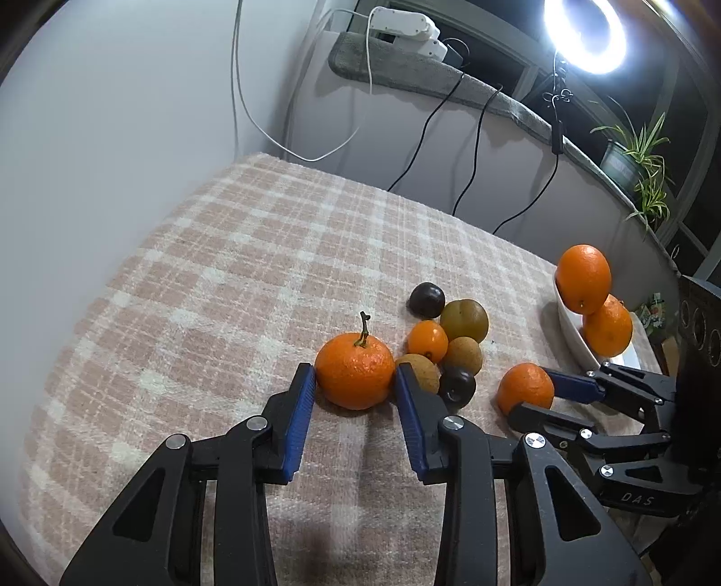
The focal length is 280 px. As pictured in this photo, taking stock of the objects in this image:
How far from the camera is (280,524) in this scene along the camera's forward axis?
0.265 feet

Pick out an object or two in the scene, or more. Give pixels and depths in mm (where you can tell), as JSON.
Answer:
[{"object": "tabletop", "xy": [189, 288], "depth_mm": 143}, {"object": "short stem", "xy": [364, 330], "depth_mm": 126}, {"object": "ring light", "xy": [586, 32]}]

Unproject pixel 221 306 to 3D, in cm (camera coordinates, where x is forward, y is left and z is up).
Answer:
(14.3, 7.5, -0.4)

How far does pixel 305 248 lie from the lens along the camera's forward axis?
0.650 ft

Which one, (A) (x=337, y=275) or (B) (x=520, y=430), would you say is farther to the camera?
(A) (x=337, y=275)

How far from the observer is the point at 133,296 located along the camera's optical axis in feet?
0.409

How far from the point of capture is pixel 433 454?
0.228 feet

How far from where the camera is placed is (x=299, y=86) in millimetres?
354

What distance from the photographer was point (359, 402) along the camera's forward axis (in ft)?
0.380

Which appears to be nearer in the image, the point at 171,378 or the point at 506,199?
the point at 171,378

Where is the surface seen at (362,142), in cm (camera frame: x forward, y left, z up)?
(42.7, -1.3, 27.4)

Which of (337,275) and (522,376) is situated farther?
(337,275)

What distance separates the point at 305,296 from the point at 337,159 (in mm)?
379

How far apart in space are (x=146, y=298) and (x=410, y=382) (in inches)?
5.86

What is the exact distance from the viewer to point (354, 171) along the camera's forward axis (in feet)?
1.539

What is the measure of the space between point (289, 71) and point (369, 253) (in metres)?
0.341

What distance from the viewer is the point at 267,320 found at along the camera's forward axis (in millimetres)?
148

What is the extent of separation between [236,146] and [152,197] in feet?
0.500
